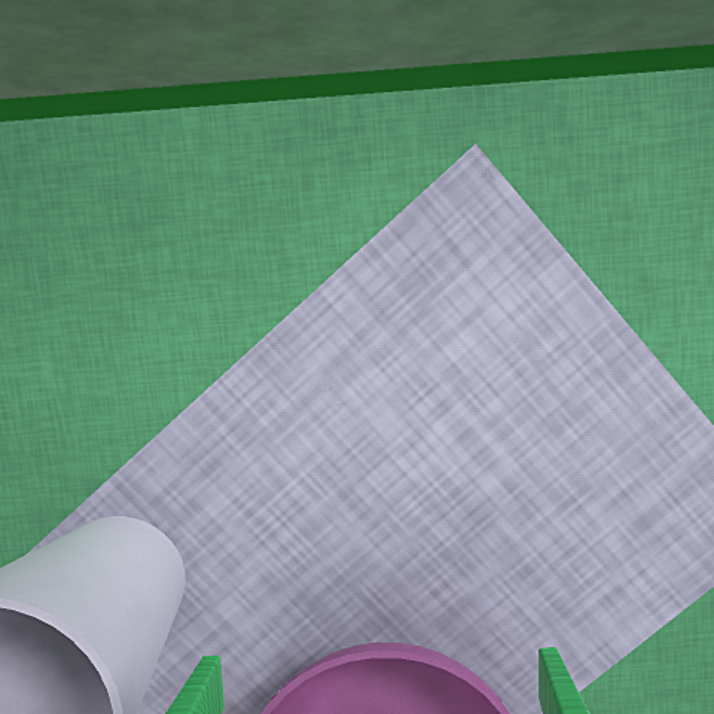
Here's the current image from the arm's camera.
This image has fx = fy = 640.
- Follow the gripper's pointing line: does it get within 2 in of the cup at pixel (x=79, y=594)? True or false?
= False
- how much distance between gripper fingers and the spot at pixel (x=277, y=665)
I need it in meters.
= 0.162
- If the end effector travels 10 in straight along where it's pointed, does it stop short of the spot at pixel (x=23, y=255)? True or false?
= False
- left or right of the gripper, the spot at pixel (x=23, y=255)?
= left
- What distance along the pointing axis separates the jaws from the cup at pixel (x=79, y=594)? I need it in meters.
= 0.057
